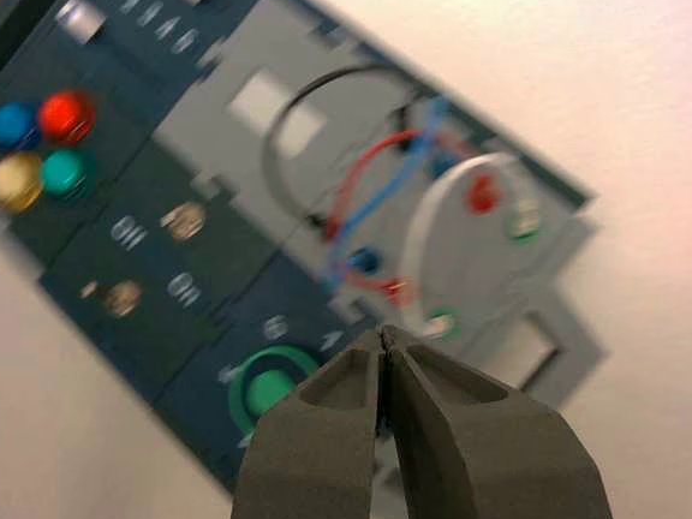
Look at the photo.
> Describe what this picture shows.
A dark gripper hovers over a blurry grey and dark blue panel with coloured wires, round coloured buttons, switches and a green dial, set on a pale surface.
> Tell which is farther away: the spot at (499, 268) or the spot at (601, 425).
It would be the spot at (601, 425).
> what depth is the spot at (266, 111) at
Maybe 26.5 cm.
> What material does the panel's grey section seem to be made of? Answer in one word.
Plastic
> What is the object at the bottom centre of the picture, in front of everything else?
It is a dark two-fingered robot gripper.
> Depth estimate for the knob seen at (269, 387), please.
The depth is 21.9 cm.
